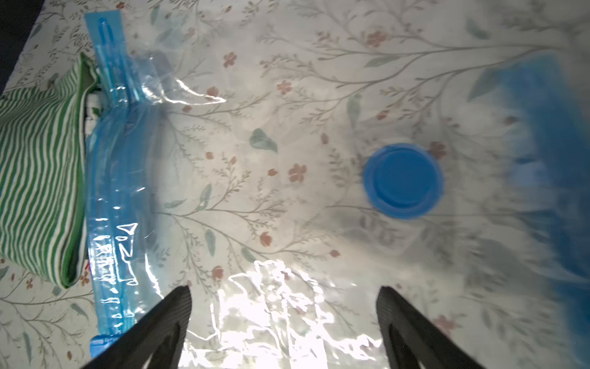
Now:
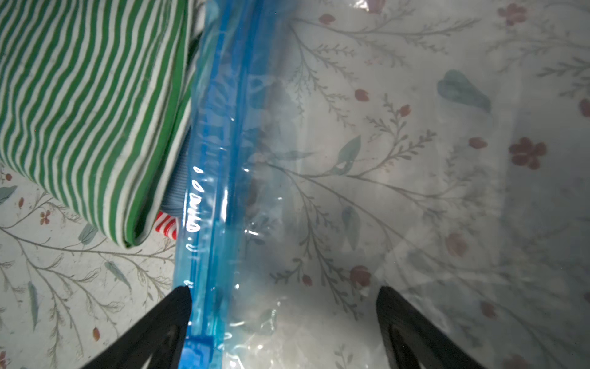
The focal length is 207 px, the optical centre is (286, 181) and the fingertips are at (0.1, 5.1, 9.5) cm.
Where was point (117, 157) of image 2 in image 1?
[51, 236]
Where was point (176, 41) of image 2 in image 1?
[76, 161]
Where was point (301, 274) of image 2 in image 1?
[185, 280]
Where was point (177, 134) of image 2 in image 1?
[85, 214]
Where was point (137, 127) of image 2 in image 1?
[61, 216]
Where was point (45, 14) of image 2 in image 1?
[7, 155]
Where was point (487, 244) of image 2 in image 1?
[282, 234]
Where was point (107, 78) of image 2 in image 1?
[46, 187]
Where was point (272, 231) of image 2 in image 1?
[167, 256]
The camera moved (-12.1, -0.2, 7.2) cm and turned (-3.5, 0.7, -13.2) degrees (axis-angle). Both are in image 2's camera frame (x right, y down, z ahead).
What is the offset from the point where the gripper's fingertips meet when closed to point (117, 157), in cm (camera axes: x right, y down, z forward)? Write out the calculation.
Same point in image 1: (51, 236)
Lens distortion: small
With the camera's turn undone = (51, 236) rotated by (3.5, -0.7, 13.2) degrees = (42, 168)
Shift in x = 42 - 117 = -75 px
Pixels from centre = 42 - 286 = -244 px
Depth = (focal length · move right - pixels from centre · move ahead) / shift = (207 · (-12.1) - (-244) · 7.2) / (-75) = (-2504.7 - (-1756.8)) / (-75) = -747.9 / (-75) = 10.0 cm
Right of the camera = (x - centre x) · depth / focal length = (117 - 286) · 10.0 / 207 = -8.2 cm
Down from the camera = (y - centre y) · depth / focal length = (157 - 181) · 10.0 / 207 = -1.2 cm
Offset = (right, down, depth) - fingertips = (-8.2, -1.2, 10.0) - (0.1, 5.1, 9.5) = (-8.3, -6.3, 0.5) cm
Between the fingers? no
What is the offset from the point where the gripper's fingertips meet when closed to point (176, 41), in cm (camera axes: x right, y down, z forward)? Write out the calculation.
Same point in image 1: (76, 161)
Lens distortion: small
With the camera's turn undone = (76, 161) rotated by (3.5, -0.7, 13.2) degrees = (79, 99)
Shift in x = 79 - 176 = -97 px
Pixels from centre = 79 - 286 = -207 px
Depth = (focal length · move right - pixels from centre · move ahead) / shift = (207 · (-12.1) - (-207) · 7.2) / (-97) = (-2504.7 - (-1490.4)) / (-97) = -1014.3 / (-97) = 10.5 cm
Right of the camera ≈ -5.6 cm
Down from the camera ≈ -6.7 cm
Offset = (right, down, depth) - fingertips = (-5.6, -6.7, 10.5) - (0.1, 5.1, 9.5) = (-5.7, -11.8, 1.0) cm
Between the fingers? no
